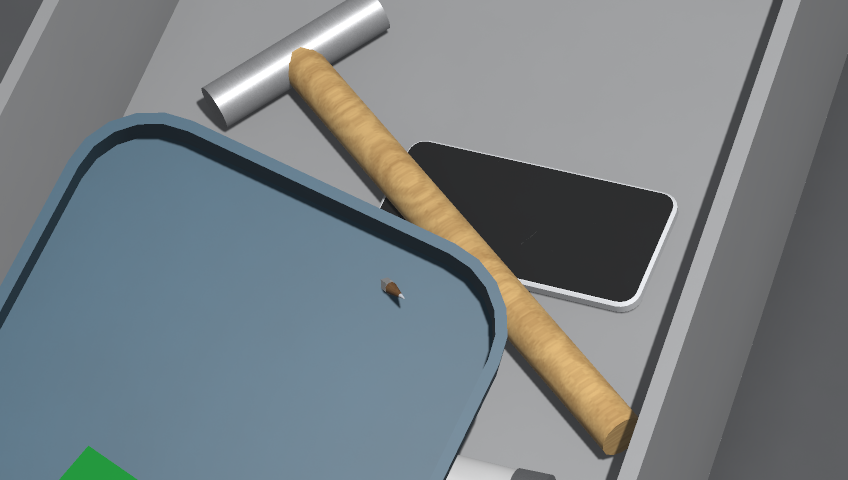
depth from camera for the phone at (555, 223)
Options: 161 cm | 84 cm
161 cm
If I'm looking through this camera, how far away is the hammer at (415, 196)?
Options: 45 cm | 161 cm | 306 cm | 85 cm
161 cm
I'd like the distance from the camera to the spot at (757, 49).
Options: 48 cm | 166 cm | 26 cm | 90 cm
166 cm
